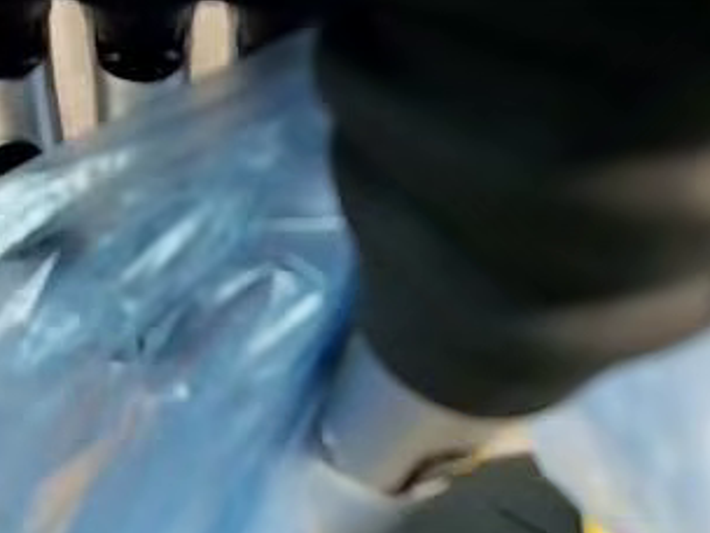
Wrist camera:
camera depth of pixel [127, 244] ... 12.7 cm
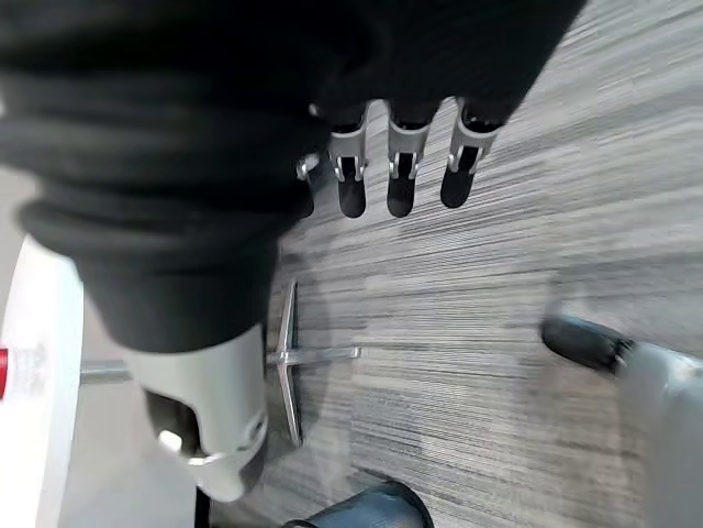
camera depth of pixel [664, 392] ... 32.8 cm
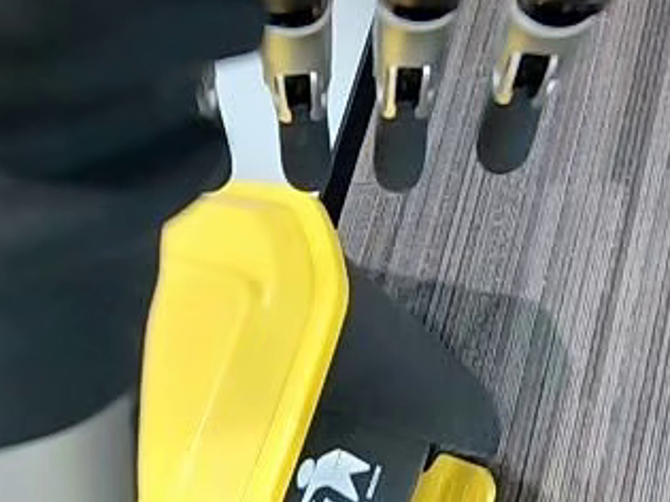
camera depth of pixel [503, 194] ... 76.6 cm
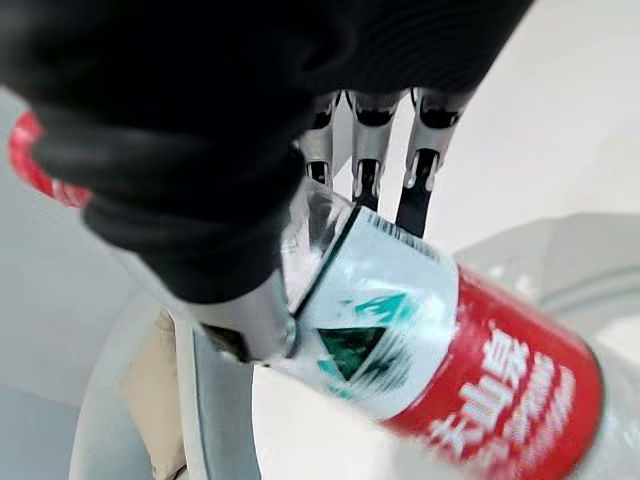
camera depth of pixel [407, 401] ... 9.9 cm
